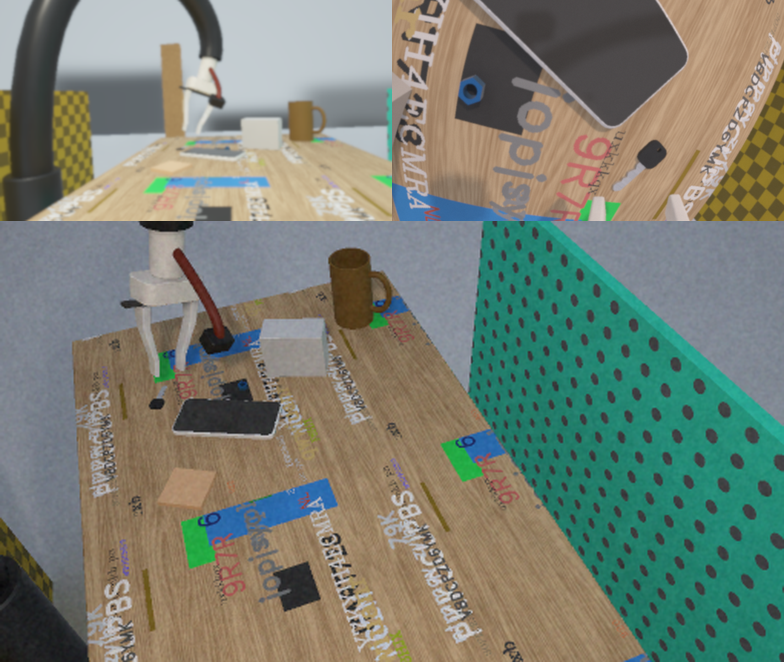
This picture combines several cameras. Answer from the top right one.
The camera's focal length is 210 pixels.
tcp to the phone seen at 585,32 along the approach axis, how far
Reply in plain English.
Looks like 0.033 m.

Tell me the distance between the camera and the key seen at 645,161. Reply in plain English.
The depth is 0.154 m.

Estimate the straight-line distance from the gripper tips to the nut seen at 466,94. Reply in plain English.
Something like 0.109 m.

Estimate how far the phone seen at 585,32 sits to the left or right of the gripper tips. Reply in plain English.
0.025 m left, more or less.

